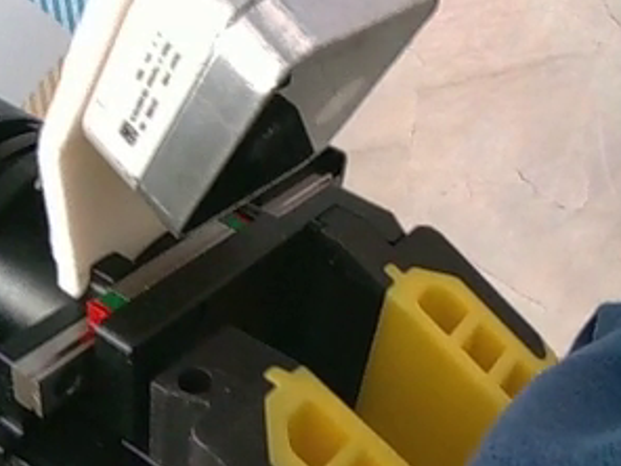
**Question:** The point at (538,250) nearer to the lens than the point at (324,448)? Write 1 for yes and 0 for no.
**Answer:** 0

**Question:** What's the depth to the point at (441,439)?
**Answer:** 16.2 cm

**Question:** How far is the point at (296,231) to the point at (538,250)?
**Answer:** 27.9 cm

